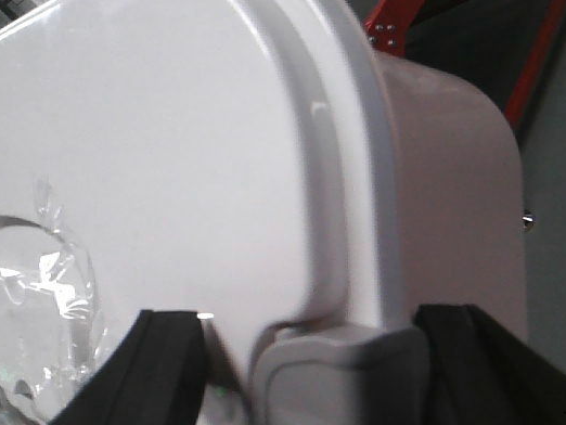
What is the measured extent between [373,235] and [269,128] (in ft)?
0.092

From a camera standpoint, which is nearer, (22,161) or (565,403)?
(565,403)

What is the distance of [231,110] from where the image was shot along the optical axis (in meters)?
0.105

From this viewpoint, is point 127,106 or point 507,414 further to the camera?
point 127,106

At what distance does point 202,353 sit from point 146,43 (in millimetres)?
60

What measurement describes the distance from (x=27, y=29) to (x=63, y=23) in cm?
1.5

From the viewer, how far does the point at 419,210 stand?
114mm

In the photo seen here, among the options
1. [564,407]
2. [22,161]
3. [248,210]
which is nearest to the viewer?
[564,407]

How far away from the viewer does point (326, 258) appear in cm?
9.8

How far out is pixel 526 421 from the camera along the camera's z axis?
75mm

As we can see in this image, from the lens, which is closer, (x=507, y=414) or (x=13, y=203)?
(x=507, y=414)

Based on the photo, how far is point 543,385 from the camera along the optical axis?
0.077m

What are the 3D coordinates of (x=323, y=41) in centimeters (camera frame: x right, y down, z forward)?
(0.8, -3.3, 10.2)

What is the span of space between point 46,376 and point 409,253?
12.0 cm

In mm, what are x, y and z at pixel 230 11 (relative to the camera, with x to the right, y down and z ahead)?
(-10, -38, 100)

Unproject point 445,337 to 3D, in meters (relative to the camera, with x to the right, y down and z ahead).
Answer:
(0.027, 0.021, 0.091)

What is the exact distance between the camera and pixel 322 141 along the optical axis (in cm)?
9.9

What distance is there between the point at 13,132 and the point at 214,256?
7.2 centimetres

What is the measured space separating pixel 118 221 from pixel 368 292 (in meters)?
0.054

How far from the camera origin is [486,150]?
0.153m

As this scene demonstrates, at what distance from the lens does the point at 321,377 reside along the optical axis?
3.51 inches

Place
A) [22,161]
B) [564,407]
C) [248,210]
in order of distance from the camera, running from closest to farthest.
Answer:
[564,407] < [248,210] < [22,161]

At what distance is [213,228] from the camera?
0.108 m
